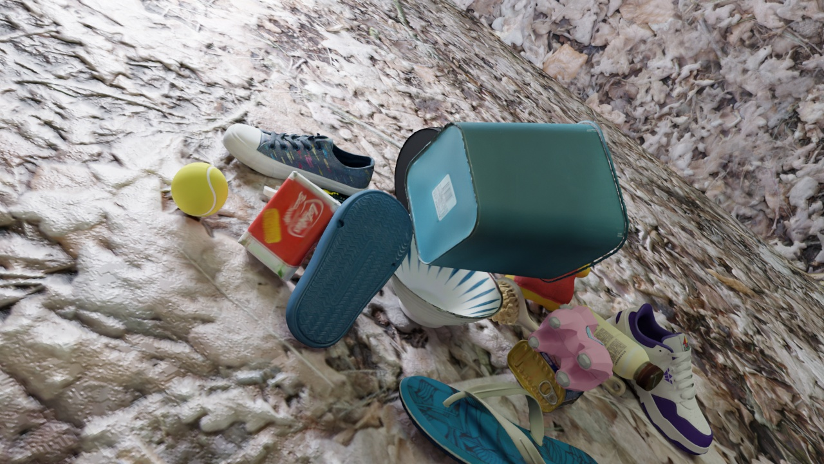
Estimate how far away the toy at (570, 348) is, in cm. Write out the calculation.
Edges: (550, 313), (601, 383)
Real span across the view: about 11.8 cm
Span in pixels = sqrt((601 - 550)^2 + (383 - 313)^2) = 87 px
Focal length: about 590 px
Depth = focal length * real span / span in pixels = 590 * 11.8 / 87 = 80.0 cm
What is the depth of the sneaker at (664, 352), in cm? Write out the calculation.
Edges: (638, 306), (694, 454)
Real span across the view: about 24.9 cm
Span in pixels = sqrt((694 - 638)^2 + (454 - 306)^2) = 158 px
Depth = focal length * real span / span in pixels = 590 * 24.9 / 158 = 93.0 cm
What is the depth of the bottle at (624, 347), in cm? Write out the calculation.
Edges: (579, 307), (655, 387)
Real span across the view: about 17.3 cm
Span in pixels = sqrt((655 - 579)^2 + (387 - 307)^2) = 110 px
Depth = focal length * real span / span in pixels = 590 * 17.3 / 110 = 92.8 cm
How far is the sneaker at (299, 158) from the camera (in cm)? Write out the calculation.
Edges: (223, 138), (372, 174)
Real span across the view: about 23.3 cm
Span in pixels = sqrt((372 - 223)^2 + (174 - 138)^2) = 153 px
Depth = focal length * real span / span in pixels = 590 * 23.3 / 153 = 89.8 cm
